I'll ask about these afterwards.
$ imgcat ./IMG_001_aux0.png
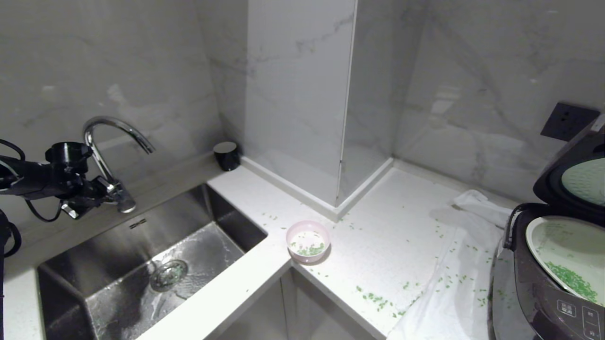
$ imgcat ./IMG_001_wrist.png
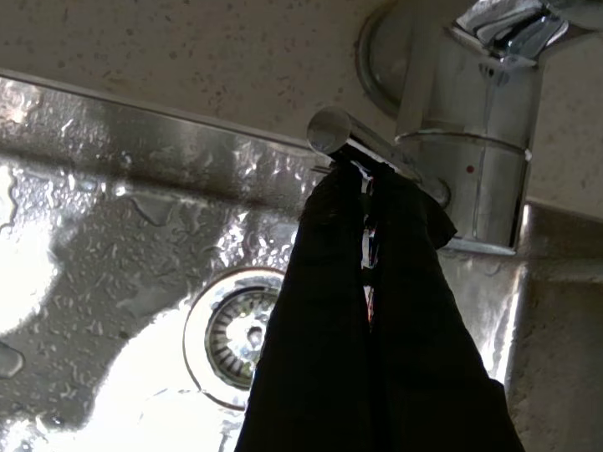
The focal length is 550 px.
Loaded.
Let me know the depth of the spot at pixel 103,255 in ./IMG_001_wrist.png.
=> approx. 0.408 m
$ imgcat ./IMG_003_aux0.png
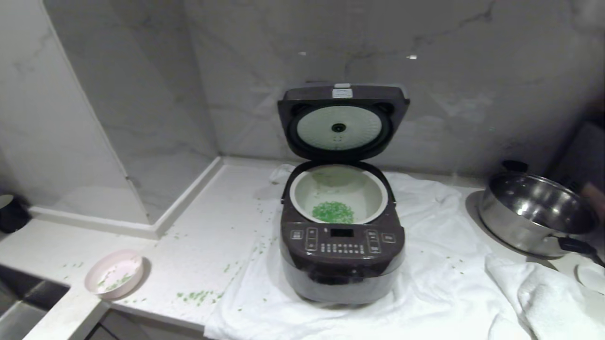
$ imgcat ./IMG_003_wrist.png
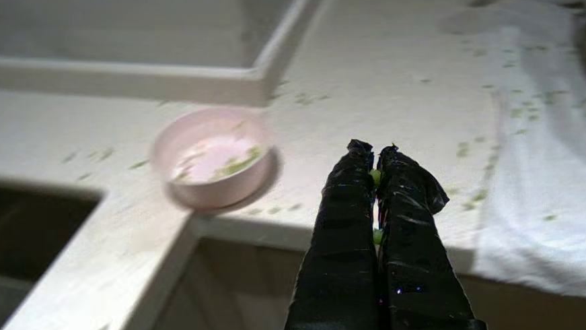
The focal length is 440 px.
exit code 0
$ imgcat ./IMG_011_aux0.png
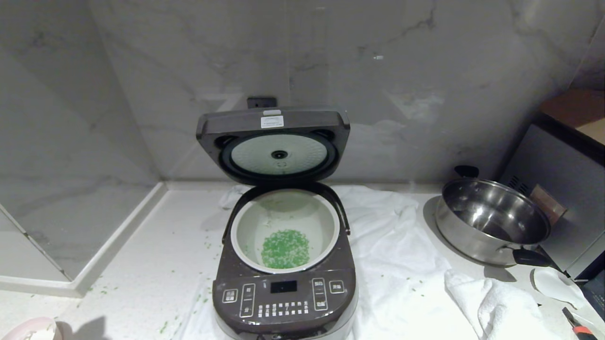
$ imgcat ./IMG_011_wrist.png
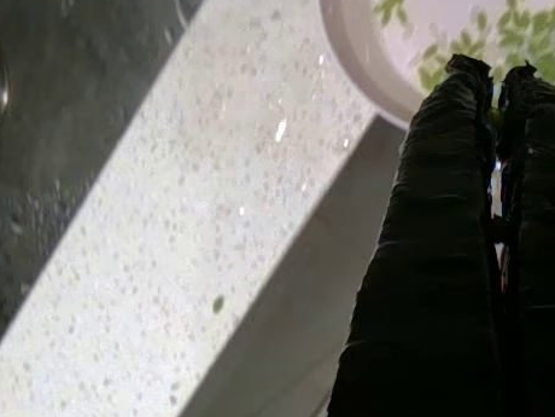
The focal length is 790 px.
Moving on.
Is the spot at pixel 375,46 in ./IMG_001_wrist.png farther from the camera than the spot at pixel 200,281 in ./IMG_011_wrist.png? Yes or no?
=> no
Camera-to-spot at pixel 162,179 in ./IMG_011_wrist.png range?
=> approx. 0.395 m
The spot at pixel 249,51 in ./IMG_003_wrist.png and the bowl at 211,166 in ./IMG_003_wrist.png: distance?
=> approx. 0.156 m
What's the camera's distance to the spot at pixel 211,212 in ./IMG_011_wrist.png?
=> approx. 0.386 m
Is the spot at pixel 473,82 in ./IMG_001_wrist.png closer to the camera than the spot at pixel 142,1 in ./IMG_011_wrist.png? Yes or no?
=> yes
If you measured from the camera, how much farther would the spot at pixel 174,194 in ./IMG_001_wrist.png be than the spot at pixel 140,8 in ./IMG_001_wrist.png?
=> approx. 0.199 m
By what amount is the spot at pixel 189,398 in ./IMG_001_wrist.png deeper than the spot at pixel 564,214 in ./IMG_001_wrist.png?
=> approx. 0.147 m
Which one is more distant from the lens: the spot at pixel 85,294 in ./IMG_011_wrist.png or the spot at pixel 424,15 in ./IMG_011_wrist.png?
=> the spot at pixel 85,294 in ./IMG_011_wrist.png
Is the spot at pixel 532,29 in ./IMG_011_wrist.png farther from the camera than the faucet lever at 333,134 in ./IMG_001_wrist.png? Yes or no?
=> yes
